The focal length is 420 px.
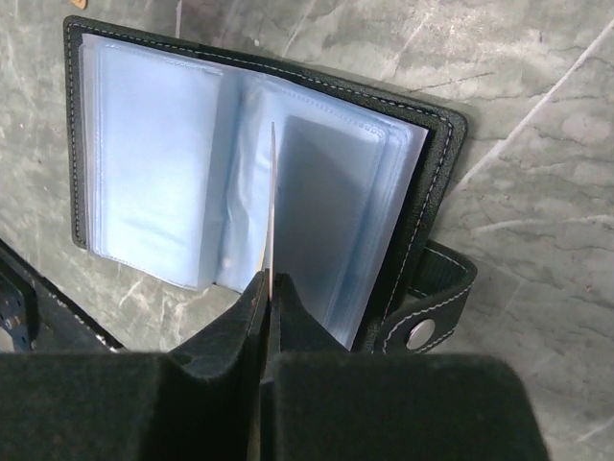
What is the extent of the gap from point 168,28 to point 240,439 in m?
0.172

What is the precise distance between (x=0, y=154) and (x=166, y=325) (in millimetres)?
199

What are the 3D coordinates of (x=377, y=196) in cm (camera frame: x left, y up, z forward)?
(-2.2, 1.1, 13.0)

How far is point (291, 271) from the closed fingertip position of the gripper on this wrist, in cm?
1.0

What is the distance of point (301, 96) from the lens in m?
0.135

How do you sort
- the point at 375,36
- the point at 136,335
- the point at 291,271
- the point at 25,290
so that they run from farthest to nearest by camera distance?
the point at 25,290 → the point at 136,335 → the point at 291,271 → the point at 375,36

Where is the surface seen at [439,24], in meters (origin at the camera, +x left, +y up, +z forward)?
(-0.038, 0.058, 0.119)

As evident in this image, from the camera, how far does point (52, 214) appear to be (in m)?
0.282

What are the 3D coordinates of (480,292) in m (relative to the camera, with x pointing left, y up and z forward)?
(-0.055, -0.020, 0.134)

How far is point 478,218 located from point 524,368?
5.0 cm

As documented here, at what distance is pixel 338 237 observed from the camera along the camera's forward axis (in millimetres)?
142

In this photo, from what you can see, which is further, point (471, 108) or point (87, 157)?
point (87, 157)

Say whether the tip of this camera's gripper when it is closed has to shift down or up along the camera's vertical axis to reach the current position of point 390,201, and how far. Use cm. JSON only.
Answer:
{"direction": "up", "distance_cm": 2.7}

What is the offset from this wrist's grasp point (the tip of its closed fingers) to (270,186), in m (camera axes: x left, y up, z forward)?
(0.002, 0.034, 0.004)

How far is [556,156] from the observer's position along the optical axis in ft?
0.370

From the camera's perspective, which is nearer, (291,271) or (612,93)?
(612,93)

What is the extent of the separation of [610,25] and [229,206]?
131mm

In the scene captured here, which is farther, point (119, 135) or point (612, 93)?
point (119, 135)

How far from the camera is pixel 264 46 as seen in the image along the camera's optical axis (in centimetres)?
15.2

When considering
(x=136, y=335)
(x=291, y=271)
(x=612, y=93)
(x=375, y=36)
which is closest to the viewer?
(x=612, y=93)

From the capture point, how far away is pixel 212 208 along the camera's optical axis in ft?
0.548

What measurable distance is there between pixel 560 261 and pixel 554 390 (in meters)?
0.042

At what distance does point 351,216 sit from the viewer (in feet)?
0.449

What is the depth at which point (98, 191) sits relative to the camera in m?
0.177

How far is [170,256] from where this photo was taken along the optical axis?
178mm

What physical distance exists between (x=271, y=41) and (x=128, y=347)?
0.722 feet

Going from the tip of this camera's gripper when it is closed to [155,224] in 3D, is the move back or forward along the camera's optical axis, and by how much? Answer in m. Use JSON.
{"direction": "forward", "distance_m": 0.026}
